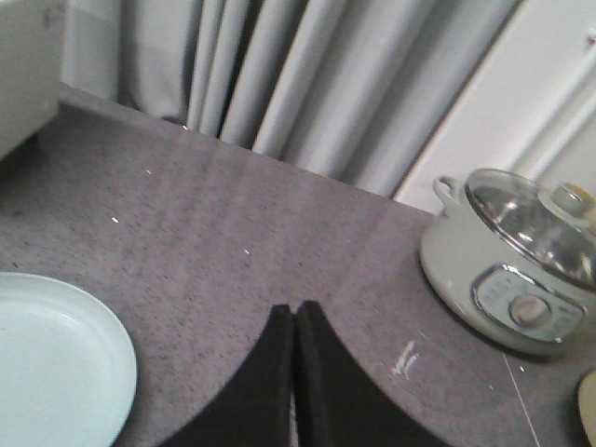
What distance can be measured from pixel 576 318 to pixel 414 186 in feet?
1.193

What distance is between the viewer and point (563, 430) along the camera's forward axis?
51.4 cm

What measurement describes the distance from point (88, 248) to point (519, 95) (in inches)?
25.23

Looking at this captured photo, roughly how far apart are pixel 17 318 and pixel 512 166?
2.382 feet

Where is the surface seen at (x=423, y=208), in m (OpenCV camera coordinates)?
(0.236, -0.008, 0.846)

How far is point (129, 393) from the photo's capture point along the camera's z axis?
1.143 ft

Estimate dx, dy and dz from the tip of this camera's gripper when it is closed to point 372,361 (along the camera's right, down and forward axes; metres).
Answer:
(0.079, 0.127, 0.372)

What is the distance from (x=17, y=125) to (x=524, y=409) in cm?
63.2

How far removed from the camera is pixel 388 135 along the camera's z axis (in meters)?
0.771

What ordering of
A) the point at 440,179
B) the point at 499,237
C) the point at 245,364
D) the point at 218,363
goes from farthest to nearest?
the point at 440,179, the point at 499,237, the point at 218,363, the point at 245,364

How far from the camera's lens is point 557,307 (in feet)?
1.654

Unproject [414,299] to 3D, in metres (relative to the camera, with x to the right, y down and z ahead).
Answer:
(0.154, 0.112, 0.594)

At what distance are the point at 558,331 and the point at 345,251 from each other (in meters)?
0.261

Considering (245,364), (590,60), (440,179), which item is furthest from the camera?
(590,60)

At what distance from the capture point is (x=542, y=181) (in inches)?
31.04

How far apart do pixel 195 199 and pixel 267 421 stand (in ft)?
1.748

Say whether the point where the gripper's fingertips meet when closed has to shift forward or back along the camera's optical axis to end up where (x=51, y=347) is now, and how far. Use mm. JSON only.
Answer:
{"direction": "forward", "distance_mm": 252}

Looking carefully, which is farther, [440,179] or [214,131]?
[214,131]

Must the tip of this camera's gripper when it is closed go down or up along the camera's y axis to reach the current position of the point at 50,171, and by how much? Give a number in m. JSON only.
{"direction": "up", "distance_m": 0.079}

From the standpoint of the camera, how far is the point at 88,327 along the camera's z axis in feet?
1.286

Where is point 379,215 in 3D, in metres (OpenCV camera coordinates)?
(0.132, 0.005, 0.718)

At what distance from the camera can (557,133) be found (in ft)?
2.393

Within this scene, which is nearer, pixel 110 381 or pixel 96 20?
pixel 110 381

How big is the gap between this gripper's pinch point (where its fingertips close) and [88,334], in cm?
33.2

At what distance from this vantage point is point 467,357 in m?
0.551

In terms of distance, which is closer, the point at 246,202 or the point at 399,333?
the point at 399,333

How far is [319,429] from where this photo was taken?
64 mm
